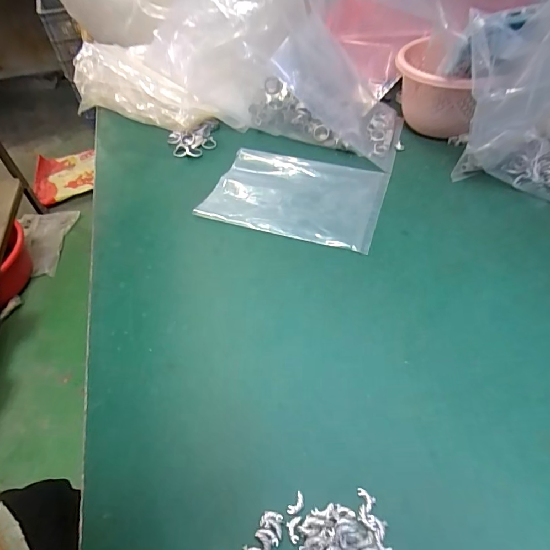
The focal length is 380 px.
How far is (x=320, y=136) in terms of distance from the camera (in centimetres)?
52.5

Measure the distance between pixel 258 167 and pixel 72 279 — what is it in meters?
1.19

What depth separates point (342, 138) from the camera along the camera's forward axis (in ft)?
1.66

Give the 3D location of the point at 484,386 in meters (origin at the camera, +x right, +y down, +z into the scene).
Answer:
(0.156, 0.084, 0.286)

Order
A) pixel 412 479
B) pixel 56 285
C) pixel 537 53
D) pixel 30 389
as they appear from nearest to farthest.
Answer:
pixel 412 479, pixel 537 53, pixel 30 389, pixel 56 285

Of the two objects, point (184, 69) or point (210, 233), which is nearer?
point (210, 233)

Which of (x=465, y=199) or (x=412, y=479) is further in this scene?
(x=465, y=199)

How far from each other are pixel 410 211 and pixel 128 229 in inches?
12.26

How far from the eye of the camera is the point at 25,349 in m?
1.19

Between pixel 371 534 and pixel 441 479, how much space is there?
5.9 centimetres

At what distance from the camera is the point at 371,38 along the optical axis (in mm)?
561

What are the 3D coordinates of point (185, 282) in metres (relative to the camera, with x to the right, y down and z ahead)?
(-0.088, 0.008, 0.369)

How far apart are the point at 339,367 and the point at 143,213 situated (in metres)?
0.29

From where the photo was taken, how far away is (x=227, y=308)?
345 millimetres

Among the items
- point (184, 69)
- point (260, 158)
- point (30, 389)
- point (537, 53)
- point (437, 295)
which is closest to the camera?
point (437, 295)

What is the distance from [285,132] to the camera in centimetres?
54.8

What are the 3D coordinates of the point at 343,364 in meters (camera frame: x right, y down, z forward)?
(0.054, 0.071, 0.299)

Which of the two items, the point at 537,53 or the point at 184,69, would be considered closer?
the point at 537,53

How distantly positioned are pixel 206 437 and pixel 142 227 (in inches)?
10.17

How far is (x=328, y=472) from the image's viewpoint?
0.24 m

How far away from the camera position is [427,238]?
0.39m

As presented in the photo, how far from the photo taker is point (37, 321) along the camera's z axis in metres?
1.27

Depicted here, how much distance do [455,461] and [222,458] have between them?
155 mm
